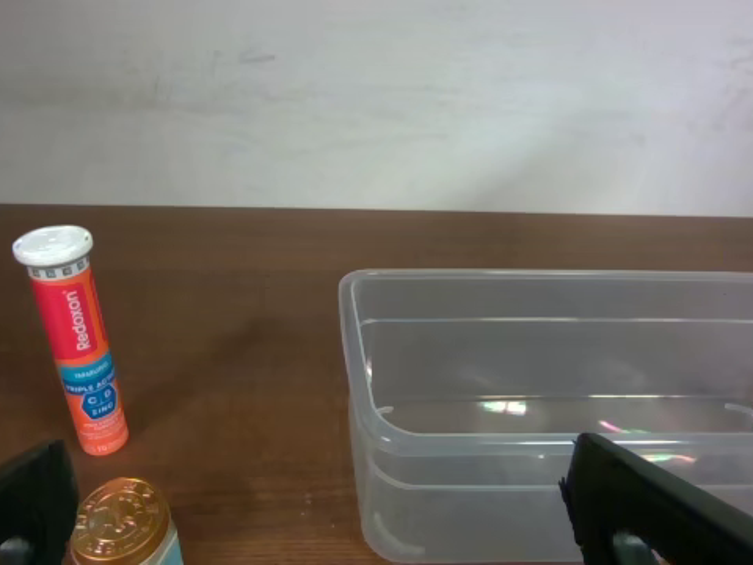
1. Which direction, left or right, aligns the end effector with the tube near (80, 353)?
left
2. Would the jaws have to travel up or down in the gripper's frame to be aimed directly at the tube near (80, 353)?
down
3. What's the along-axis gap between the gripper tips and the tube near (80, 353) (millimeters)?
about 149 millimeters
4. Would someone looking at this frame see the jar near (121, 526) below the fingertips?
yes
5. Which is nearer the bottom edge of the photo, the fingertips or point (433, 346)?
the fingertips
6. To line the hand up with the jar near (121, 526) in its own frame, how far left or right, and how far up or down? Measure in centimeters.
8.4 centimeters to the left, 10.9 centimeters down
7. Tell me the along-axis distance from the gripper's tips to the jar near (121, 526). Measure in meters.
about 0.072 meters
